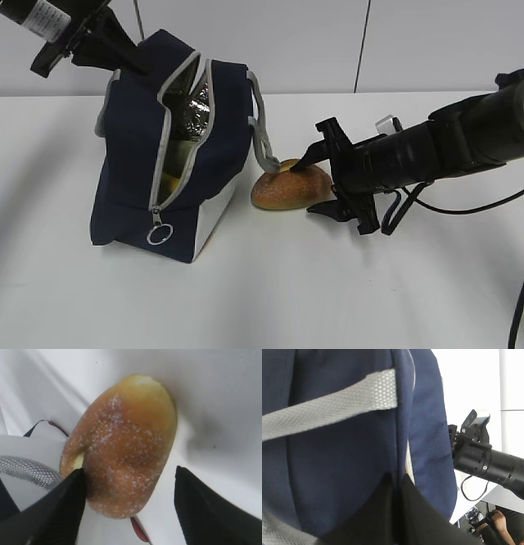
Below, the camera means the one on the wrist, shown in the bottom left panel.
How far off is the spot at (198, 432) from whoever took this picture? Report lengths in metres. Digits only.
Answer: 0.125
Is the bread at (123, 447) at a shallower depth than the spot at (42, 537)?
Answer: no
Estimate how far the spot at (223, 487) lies from the bread at (123, 447) in the physical scene. Report lengths in metres. Digits only.
Answer: 0.077
whether the spot at (124, 395) is farther from the viewer than the spot at (223, 487)
Answer: no
